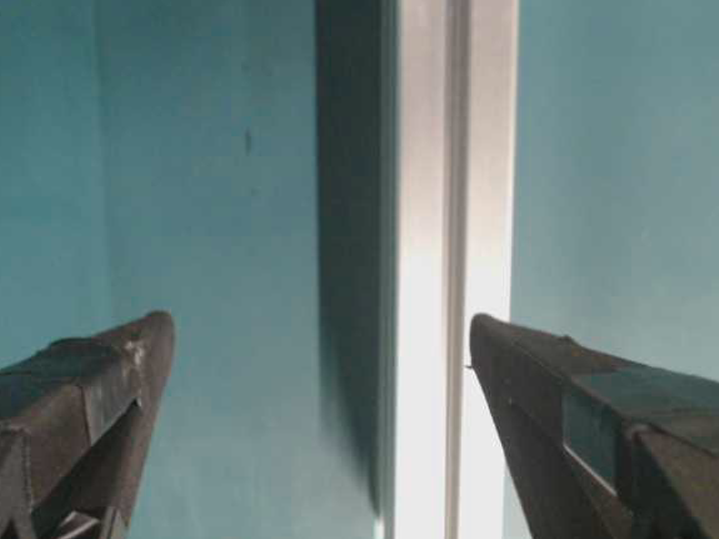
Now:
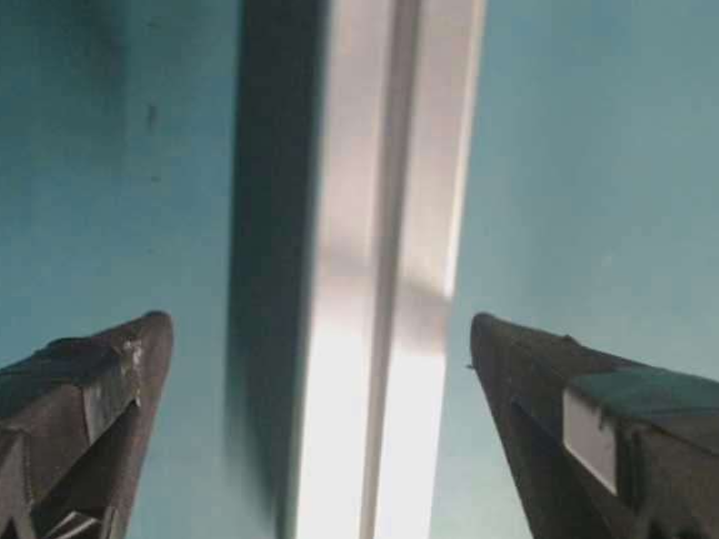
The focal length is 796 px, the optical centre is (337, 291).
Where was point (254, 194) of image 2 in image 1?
[336, 201]
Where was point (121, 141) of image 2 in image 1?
[224, 163]
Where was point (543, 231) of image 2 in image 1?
[585, 222]
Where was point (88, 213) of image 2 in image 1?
[198, 224]
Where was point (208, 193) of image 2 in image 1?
[297, 202]
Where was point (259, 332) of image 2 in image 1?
[344, 318]
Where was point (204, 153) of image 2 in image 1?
[293, 169]
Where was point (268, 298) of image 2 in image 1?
[350, 289]
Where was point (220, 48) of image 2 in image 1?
[304, 81]
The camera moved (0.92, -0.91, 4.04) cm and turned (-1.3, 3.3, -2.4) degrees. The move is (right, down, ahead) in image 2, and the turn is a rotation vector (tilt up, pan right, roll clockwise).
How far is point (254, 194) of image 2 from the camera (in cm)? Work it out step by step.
Match in image 1: (336, 201)
Lens distortion: small
Without the rotation = (336, 201) rotated by (1.3, -3.3, 2.4) degrees = (294, 182)
Shift in x = 294 - 254 = 40 px
Pixels from centre = 294 - 337 = -43 px
Depth = (focal length · move right - pixels from centre · move ahead) / shift = (796 · 0.92 - (-43) · 4.04) / 40 = (732.32 - (-173.72)) / 40 = 906.04 / 40 = 22.7 cm
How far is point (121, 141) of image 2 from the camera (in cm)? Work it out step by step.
Match in image 1: (224, 163)
Lens distortion: small
Without the rotation = (224, 163) rotated by (1.3, -3.3, 2.4) degrees = (182, 137)
Shift in x = 182 - 121 = 61 px
Pixels from centre = 182 - 337 = -155 px
Depth = (focal length · move right - pixels from centre · move ahead) / shift = (796 · 0.92 - (-155) · 4.04) / 61 = (732.32 - (-626.2)) / 61 = 1358.52 / 61 = 22.3 cm
